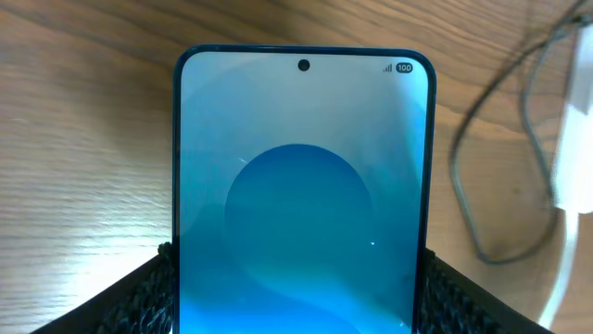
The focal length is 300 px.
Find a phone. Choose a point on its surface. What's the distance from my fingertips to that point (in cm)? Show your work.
Where the fingertips would meet: pixel (295, 273), depth ≈ 9.5 cm
Phone: pixel (303, 125), depth ≈ 8.7 cm
Forward = object depth - fingertip depth = 8.7 - 9.5 = -0.8 cm
Right of the fingertips ≈ 0.2 cm
Down from the fingertips ≈ -4.6 cm
Total distance = sqrt(forward^2 + right^2 + down^2) = sqrt((-0.8)^2 + 0.2^2 + (-4.6)^2) = 4.7 cm
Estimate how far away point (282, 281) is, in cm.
9.1
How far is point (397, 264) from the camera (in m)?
0.09
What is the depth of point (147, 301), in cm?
8.1
